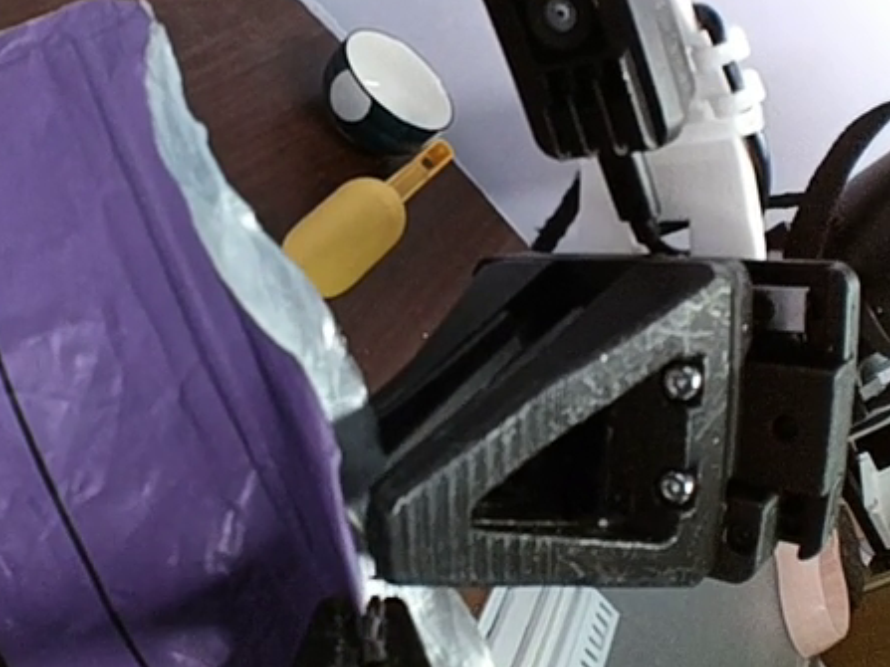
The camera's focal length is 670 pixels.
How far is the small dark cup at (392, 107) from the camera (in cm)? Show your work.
Actual size ≈ 10.4 cm
Opposite edges: (343, 45), (423, 146)
Size in pixels = sqrt((423 - 343)^2 + (146 - 45)^2) = 129 px
Depth = focal length * actual size / size in pixels = 670 * 10.4 / 129 = 54.0 cm
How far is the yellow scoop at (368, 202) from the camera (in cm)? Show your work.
Actual size ≈ 5.5 cm
Opposite edges: (347, 182), (401, 235)
Size in pixels = sqrt((401 - 347)^2 + (235 - 182)^2) = 76 px
Depth = focal length * actual size / size in pixels = 670 * 5.5 / 76 = 48.5 cm
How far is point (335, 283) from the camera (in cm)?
45.5
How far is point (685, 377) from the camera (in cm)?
11.1
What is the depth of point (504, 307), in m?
0.131
